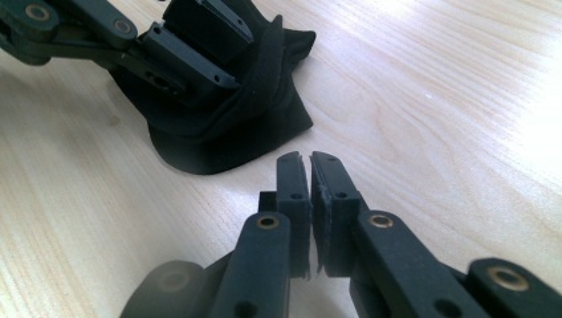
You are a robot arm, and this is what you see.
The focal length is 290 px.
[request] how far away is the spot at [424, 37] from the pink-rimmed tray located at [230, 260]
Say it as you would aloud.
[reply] Not in frame.
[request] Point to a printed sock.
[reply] Printed sock not visible.
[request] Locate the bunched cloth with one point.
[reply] [225, 142]
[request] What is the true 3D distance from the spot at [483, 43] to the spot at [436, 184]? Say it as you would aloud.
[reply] One hundred ten millimetres.
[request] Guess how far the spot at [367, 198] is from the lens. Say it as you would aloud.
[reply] One hundred nineteen millimetres.
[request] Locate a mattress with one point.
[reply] Not found.
